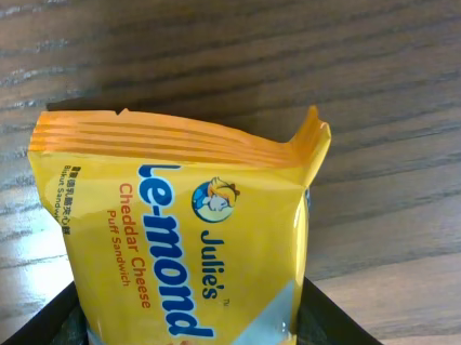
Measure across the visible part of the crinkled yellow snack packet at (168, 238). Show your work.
Real span ≈ 4.5 cm
Endpoints: (65, 240), (307, 236)
Span in the image = √((307 − 65)² + (240 − 236)²) = 242 px
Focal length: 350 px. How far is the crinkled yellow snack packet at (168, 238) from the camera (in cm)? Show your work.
Distance = focal length × real span ÷ span in the image = 350 × 4.5 ÷ 242 = 6.5 cm
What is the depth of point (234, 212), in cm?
6.3
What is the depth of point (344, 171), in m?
0.09
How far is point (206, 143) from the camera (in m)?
0.07
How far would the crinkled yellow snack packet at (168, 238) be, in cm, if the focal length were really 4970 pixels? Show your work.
Distance = focal length × real span ÷ span in the image = 4970 × 4.5 ÷ 242 = 92.4 cm
